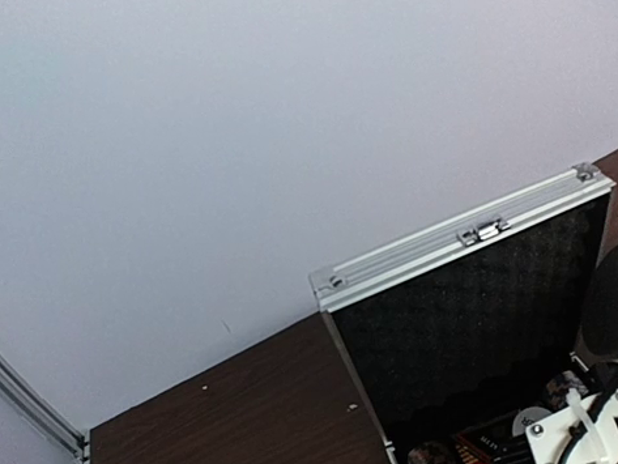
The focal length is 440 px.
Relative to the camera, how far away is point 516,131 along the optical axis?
62.2 centimetres

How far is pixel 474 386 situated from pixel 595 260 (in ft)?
0.522

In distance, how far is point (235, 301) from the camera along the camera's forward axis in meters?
0.578

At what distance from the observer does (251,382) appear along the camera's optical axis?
53.4 cm

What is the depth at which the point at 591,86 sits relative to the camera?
639mm

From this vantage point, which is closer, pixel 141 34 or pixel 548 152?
pixel 141 34

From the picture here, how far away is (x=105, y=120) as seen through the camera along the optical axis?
437 millimetres

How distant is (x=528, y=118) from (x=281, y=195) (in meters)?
0.408

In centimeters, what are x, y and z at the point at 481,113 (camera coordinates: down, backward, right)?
(-17.6, -58.9, 24.5)

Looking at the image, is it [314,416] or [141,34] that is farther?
[314,416]

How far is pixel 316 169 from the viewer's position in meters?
0.544

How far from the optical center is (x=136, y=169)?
0.471 m

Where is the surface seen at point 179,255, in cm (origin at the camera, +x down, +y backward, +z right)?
(2.7, -52.7, -15.9)

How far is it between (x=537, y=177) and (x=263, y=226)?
1.538 feet

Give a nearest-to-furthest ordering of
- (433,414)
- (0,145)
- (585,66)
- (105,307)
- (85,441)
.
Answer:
(433,414) → (0,145) → (105,307) → (85,441) → (585,66)

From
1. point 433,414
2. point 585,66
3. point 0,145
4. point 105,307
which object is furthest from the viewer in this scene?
point 585,66

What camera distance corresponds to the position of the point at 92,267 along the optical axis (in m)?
0.493

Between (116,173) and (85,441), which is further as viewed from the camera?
(85,441)

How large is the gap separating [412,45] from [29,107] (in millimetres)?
455

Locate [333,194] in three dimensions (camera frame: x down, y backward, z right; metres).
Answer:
(-0.049, -0.565, 0.032)

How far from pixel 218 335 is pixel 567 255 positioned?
18.14 inches

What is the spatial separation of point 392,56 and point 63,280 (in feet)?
1.603

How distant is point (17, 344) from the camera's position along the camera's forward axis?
489 millimetres
